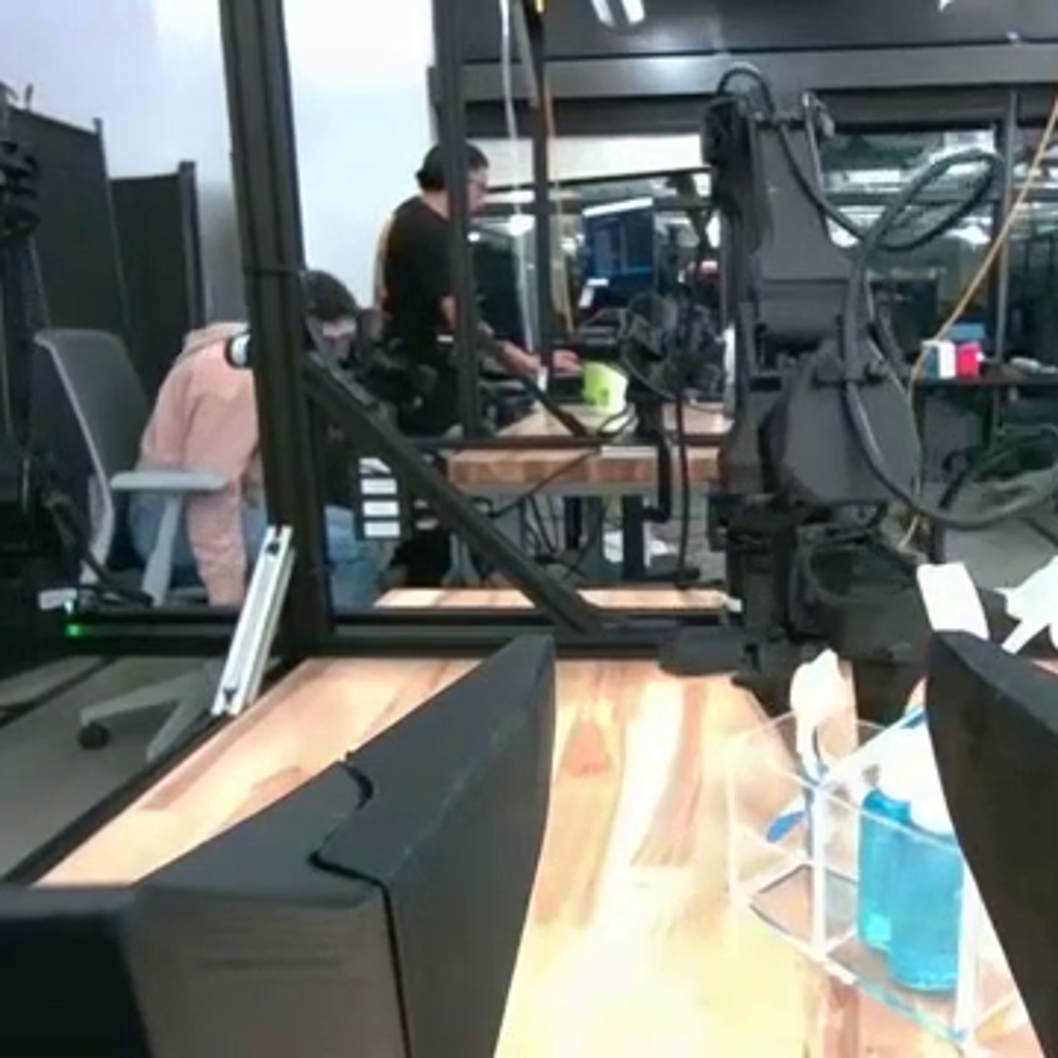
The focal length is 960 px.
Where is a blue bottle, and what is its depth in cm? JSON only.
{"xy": [889, 803], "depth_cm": 39.7}
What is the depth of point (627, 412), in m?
2.042
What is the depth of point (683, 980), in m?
0.386
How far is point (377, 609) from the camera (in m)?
0.823
